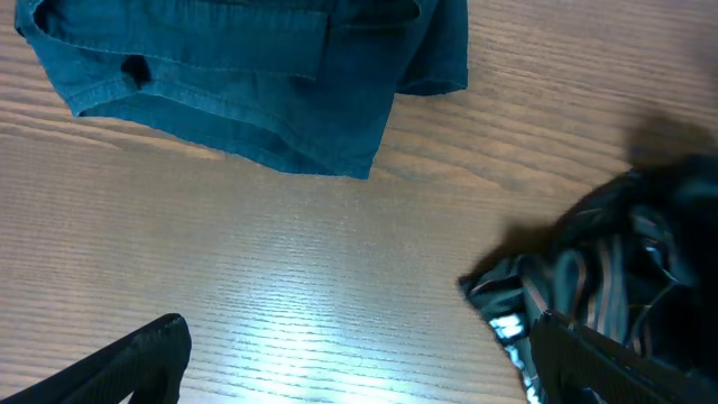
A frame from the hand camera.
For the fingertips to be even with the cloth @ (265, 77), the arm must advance 18.6 centimetres.
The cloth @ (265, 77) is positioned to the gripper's left.
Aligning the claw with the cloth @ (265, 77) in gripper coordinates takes 6.5 centimetres left and 4.0 centimetres up.
